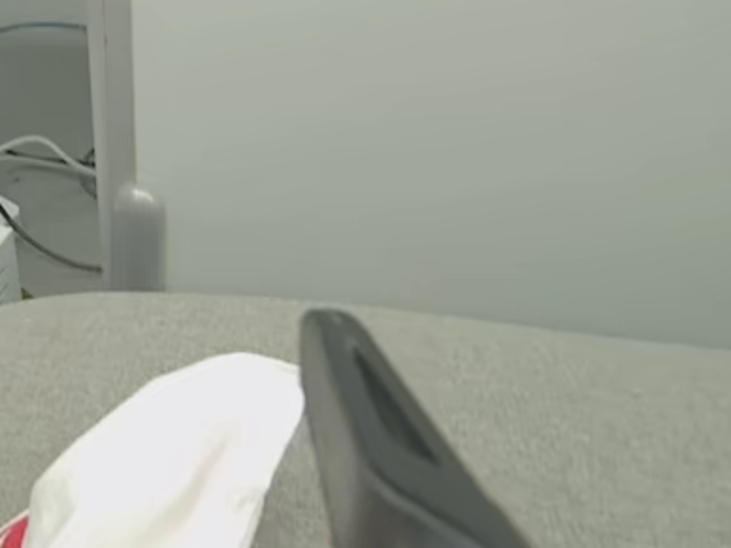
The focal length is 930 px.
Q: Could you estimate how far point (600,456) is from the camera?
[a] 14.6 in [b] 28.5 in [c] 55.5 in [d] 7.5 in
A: [a] 14.6 in
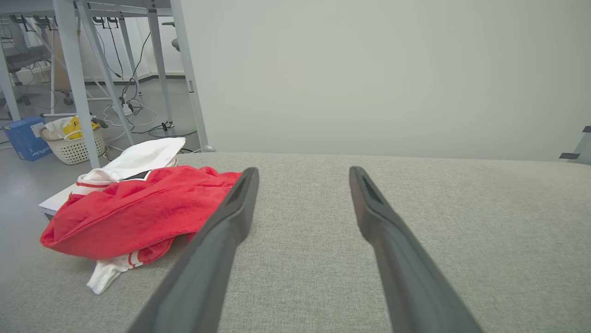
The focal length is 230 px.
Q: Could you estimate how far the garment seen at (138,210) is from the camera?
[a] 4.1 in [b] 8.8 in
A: [b] 8.8 in
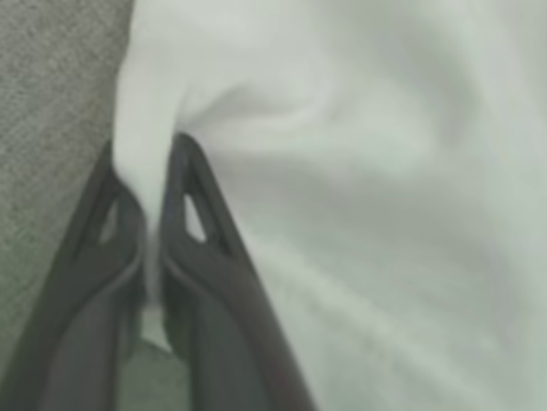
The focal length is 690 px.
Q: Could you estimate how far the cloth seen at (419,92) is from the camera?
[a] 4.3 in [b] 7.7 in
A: [a] 4.3 in
